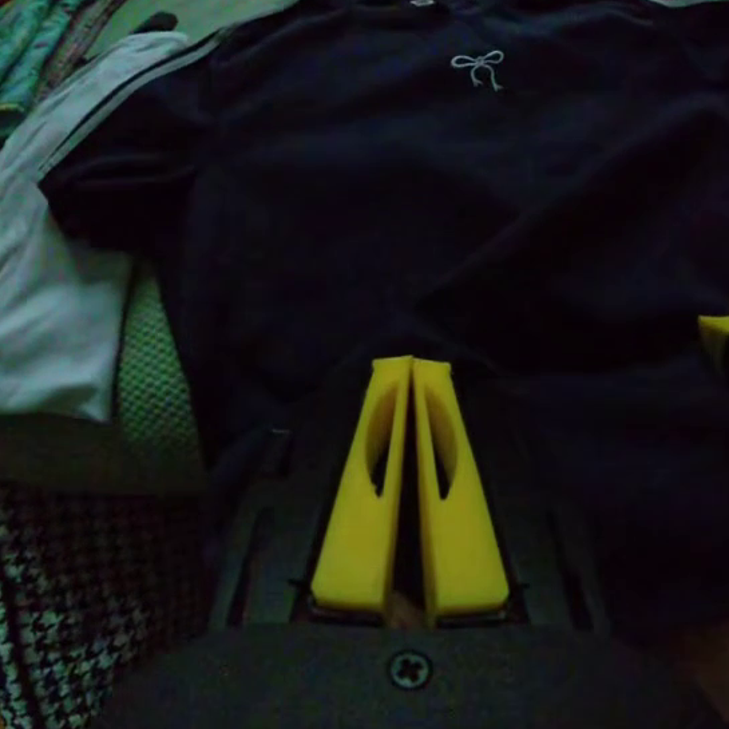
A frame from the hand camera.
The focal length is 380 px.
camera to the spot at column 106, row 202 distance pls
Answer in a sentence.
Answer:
The depth at the spot at column 106, row 202 is 11.3 in.
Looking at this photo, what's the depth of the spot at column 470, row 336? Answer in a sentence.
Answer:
The depth of the spot at column 470, row 336 is 10.1 in.
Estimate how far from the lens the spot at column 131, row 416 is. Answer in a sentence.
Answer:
The estimated depth of the spot at column 131, row 416 from the camera is 12.2 in.
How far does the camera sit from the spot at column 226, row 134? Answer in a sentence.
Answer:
The estimated depth of the spot at column 226, row 134 from the camera is 12.5 in.
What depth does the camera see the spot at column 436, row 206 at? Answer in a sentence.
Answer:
In this image, the depth of the spot at column 436, row 206 is roughly 10.6 in.
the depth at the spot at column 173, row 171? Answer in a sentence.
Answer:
The spot at column 173, row 171 sits 12.1 in from the camera.
